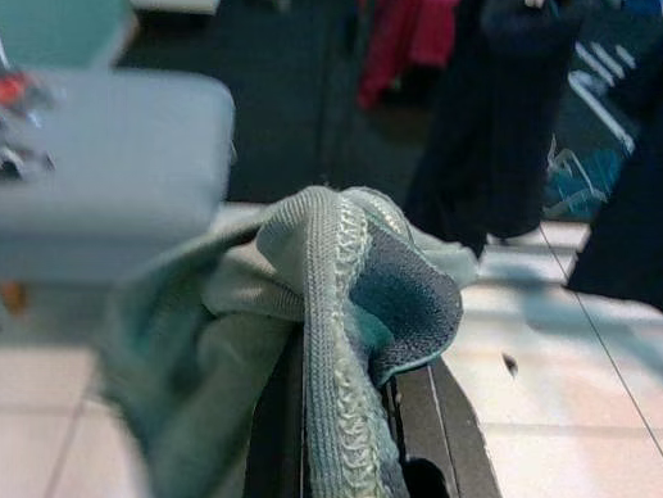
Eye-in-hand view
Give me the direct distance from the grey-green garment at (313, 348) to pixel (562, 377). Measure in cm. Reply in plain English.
The grey-green garment at (313, 348) and pixel (562, 377) are 112.6cm apart.

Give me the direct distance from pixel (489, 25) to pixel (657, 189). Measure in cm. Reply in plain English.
Pixel (489, 25) and pixel (657, 189) are 51.4cm apart.

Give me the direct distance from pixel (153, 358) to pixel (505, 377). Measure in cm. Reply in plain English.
Pixel (153, 358) and pixel (505, 377) are 102.4cm apart.

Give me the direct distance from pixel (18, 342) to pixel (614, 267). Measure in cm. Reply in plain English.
Pixel (18, 342) and pixel (614, 267) are 117.0cm apart.

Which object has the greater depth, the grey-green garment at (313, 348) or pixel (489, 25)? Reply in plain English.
Seen from the camera, of the grey-green garment at (313, 348) and pixel (489, 25) the further one is pixel (489, 25).

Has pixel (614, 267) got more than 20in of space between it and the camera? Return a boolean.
true

